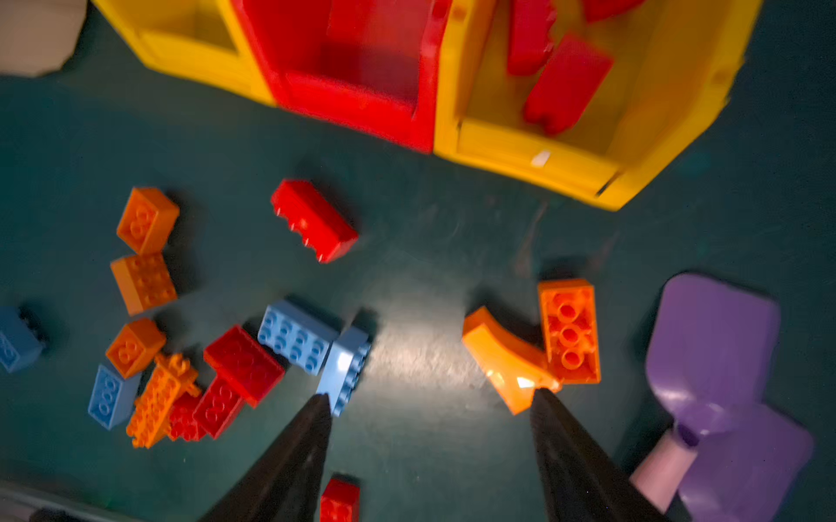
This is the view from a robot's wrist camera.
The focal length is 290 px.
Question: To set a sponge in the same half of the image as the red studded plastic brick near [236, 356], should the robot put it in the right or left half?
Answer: Left

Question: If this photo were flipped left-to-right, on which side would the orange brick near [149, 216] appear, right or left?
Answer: Right

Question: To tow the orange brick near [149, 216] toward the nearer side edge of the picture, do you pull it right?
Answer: No

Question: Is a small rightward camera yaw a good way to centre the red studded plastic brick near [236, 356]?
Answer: No

